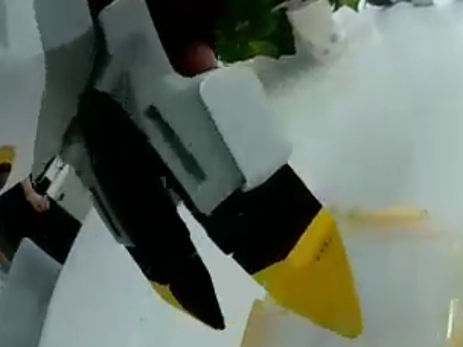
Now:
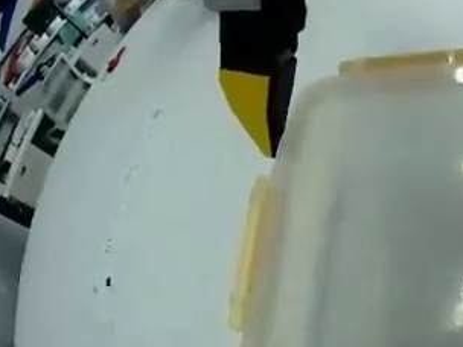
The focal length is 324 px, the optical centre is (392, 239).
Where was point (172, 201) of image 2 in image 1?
hidden
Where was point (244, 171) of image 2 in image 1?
[260, 298]
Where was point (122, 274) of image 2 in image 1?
out of view
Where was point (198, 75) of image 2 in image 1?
hidden
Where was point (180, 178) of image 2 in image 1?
hidden
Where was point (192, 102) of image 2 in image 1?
hidden
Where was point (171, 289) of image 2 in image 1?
out of view
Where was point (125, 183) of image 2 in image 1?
hidden
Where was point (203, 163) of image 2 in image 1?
[227, 278]
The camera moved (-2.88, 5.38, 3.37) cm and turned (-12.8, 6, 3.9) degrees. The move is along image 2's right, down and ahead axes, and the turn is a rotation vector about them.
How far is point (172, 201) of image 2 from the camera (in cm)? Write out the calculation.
In image 1: hidden, so can't triangulate
Estimated depth: about 23.6 cm
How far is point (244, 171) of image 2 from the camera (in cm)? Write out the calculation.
In image 1: (260, 298)
Lens distortion: too large to triangulate
Estimated depth: about 22.3 cm
